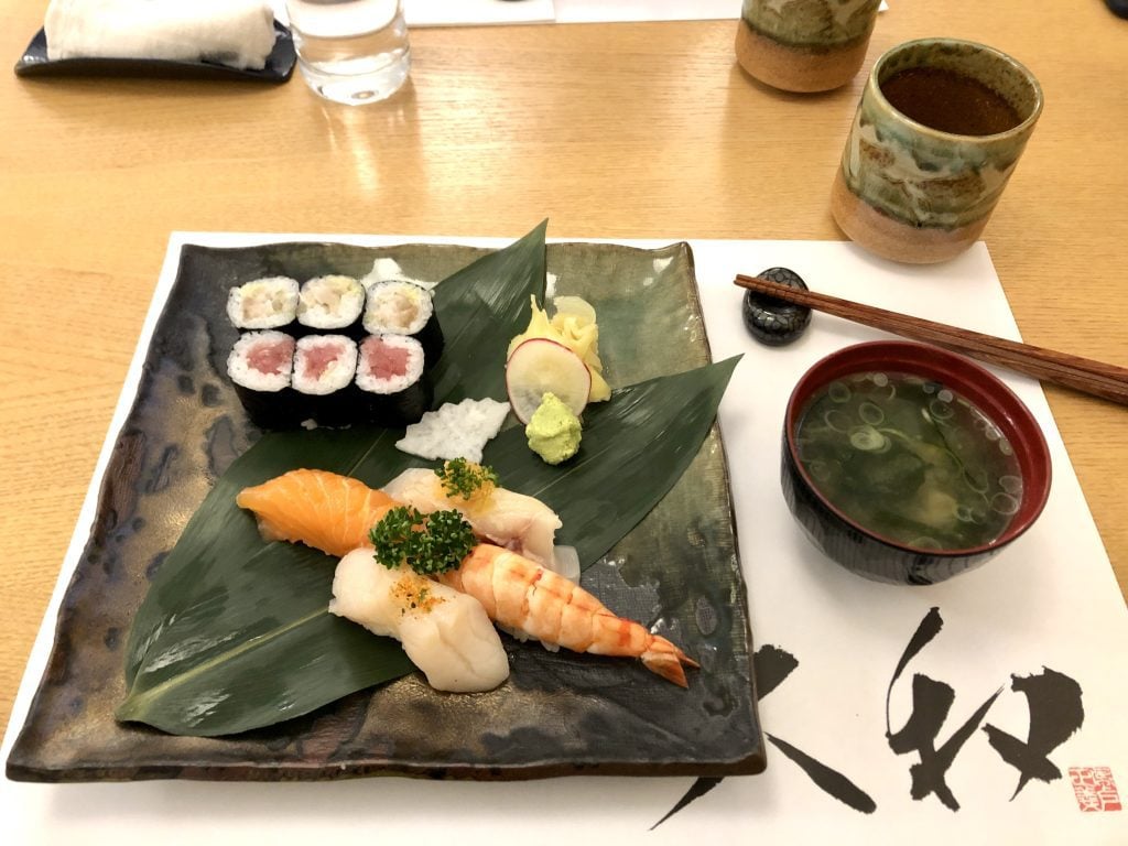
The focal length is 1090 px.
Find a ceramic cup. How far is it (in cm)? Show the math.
Pixel: (932, 147)
Edges: (874, 250), (990, 47)
Size in pixels = √((990 - 874)² + (250 - 47)²) = 234 px
Actual size ≈ 10.0 cm
Depth = focal length × actual size / size in pixels = 1090 × 10.0 / 234 = 46.6 cm
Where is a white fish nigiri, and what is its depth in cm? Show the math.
Pixel: (486, 514)
Edges: (393, 478), (554, 539)
Size in pixels = √((554 - 393)² + (539 - 478)²) = 172 px
Actual size ≈ 6.1 cm
Depth = focal length × actual size / size in pixels = 1090 × 6.1 / 172 = 38.7 cm
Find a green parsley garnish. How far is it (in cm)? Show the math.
Pixel: (422, 539)
Edges: (369, 538), (476, 542)
Size in pixels = √((476 - 369)² + (542 - 538)²) = 107 px
Actual size ≈ 3.7 cm
Depth = focal length × actual size / size in pixels = 1090 × 3.7 / 107 = 37.7 cm
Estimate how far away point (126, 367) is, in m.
0.458
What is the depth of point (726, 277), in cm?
48.8
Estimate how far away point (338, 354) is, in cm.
43.0
